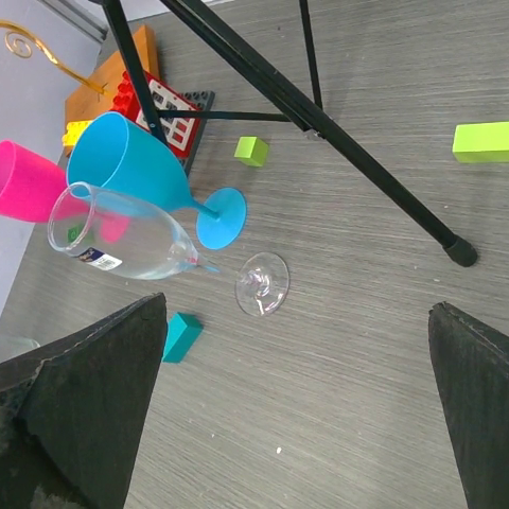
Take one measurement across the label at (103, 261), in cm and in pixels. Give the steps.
Actual span ~ 2.3 cm
Endpoints: (83, 252), (116, 267)
Span in pixels = sqrt((116 - 83)**2 + (267 - 252)**2) = 36 px
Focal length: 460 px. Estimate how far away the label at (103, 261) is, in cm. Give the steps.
Depth = focal length * actual span / span in pixels = 460 * 2.3 / 36 = 29.4 cm
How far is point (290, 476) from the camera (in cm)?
40.1
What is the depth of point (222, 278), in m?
0.508
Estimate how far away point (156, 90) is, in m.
0.526
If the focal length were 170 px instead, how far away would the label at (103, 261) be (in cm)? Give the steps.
Depth = focal length * actual span / span in pixels = 170 * 2.3 / 36 = 10.9 cm
